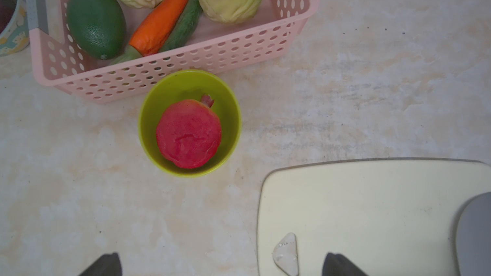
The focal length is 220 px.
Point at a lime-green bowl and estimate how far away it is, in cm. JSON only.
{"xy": [185, 84], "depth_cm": 25.5}
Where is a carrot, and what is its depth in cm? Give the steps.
Location: (152, 33)
Endpoints: (156, 7), (176, 22)
Apparent span = √((176 - 156)² + (22 - 7)²) = 25 px
Actual span ≈ 3.0 cm
Depth = focal length × actual span / apparent span = 220 × 3.0 / 25 = 26.4 cm
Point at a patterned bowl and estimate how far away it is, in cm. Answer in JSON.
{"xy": [13, 39], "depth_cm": 27.8}
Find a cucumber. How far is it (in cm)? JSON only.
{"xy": [186, 23], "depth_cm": 28.3}
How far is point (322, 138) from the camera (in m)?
0.268
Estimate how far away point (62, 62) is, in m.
0.248
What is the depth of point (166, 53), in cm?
21.4
